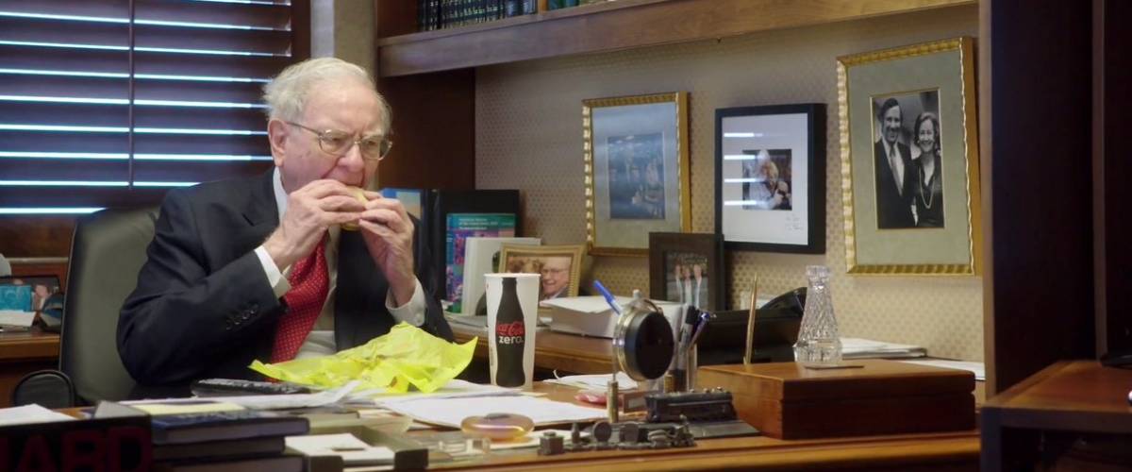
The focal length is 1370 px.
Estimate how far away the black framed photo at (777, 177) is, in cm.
303.7
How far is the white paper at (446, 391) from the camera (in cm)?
201.0
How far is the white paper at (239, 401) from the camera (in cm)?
175.9
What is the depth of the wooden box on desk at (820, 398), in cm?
169.1
